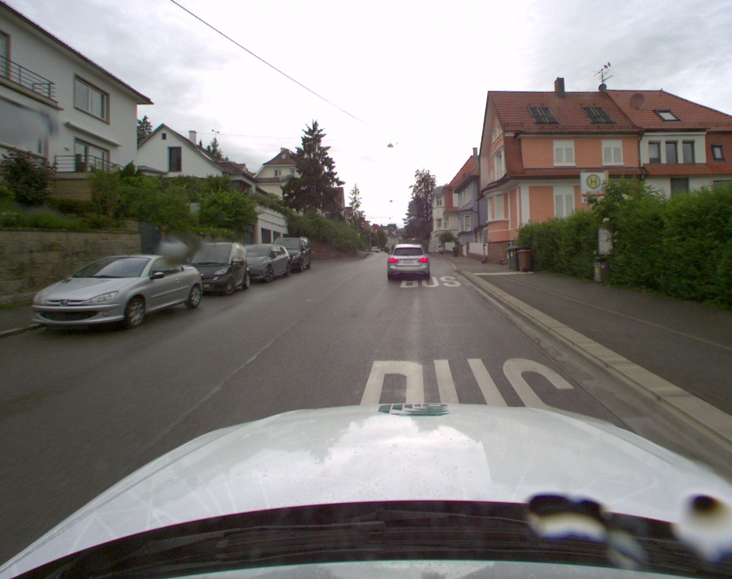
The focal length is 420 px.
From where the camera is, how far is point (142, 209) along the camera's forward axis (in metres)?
18.5

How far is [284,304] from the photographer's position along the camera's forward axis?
11.0 m

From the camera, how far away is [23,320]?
919 centimetres

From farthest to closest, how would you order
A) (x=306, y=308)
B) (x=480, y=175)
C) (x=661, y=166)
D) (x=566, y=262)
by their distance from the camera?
(x=480, y=175)
(x=661, y=166)
(x=566, y=262)
(x=306, y=308)

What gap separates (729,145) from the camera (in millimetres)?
25606

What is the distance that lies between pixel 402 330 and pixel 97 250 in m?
11.5

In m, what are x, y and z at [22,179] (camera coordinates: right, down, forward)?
(-10.50, -3.42, 13.92)

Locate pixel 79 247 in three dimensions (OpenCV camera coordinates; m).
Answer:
(-8.47, -1.31, 13.51)

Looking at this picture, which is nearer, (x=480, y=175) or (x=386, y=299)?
(x=386, y=299)

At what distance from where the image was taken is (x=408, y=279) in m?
17.2

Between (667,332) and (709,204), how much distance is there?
130 inches

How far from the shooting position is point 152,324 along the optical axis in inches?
350

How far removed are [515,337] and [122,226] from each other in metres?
14.8

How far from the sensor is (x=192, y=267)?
11.1 metres

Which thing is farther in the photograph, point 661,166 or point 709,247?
point 661,166

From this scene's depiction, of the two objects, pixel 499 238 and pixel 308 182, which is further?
pixel 308 182

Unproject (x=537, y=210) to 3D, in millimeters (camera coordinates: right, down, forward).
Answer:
(11428, -5117, 26643)

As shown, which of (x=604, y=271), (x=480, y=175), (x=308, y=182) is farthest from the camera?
(x=308, y=182)

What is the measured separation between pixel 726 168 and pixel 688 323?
91.5ft

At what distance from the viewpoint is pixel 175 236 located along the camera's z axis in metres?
19.2

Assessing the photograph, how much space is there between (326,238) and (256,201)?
12993mm

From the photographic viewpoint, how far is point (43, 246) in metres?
12.2

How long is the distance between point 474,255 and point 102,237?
2503 centimetres
